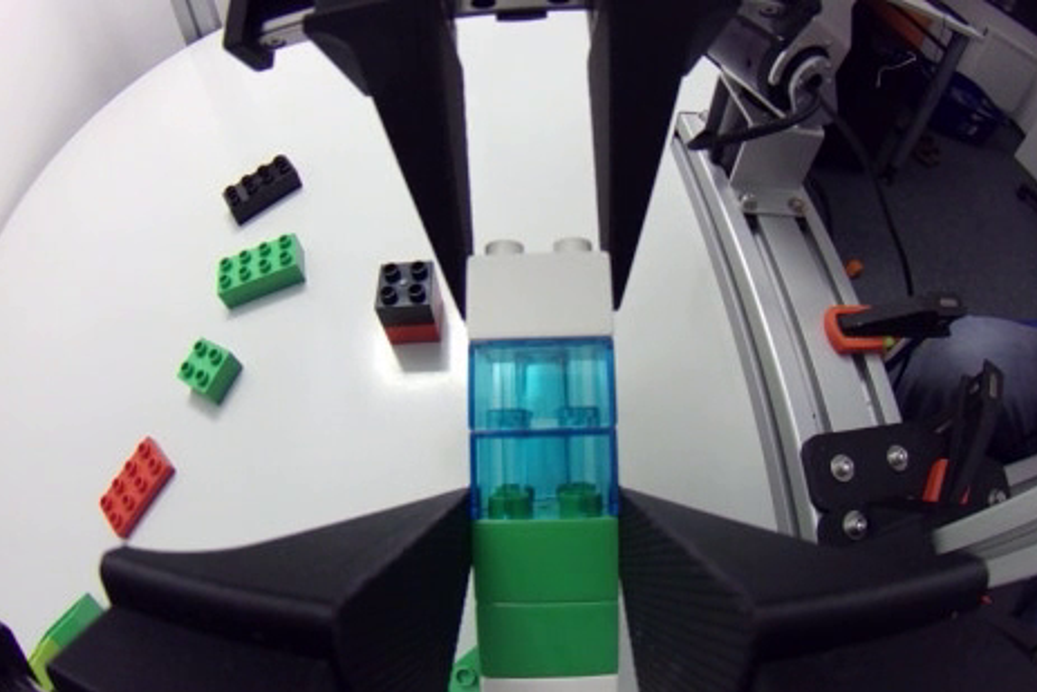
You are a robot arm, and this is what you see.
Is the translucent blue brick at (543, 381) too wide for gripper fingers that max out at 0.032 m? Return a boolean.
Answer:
False
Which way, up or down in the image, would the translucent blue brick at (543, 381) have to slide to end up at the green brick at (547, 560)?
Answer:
down
